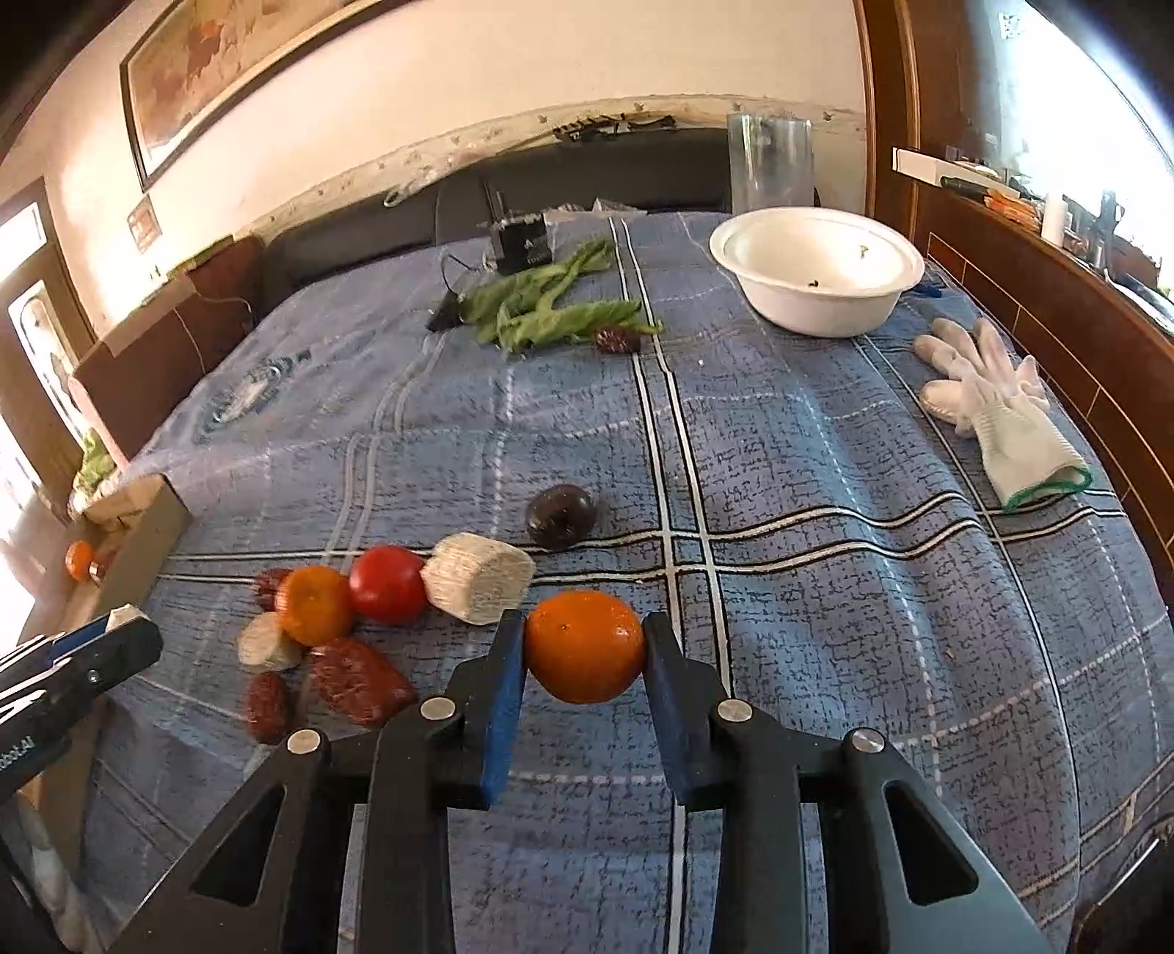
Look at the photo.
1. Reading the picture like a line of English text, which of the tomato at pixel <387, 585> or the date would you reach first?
the tomato
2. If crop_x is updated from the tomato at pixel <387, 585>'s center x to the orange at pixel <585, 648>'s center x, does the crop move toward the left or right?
right
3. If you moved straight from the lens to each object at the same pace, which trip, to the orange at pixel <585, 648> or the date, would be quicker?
the orange
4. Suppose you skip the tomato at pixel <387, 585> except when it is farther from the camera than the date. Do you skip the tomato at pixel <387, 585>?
yes
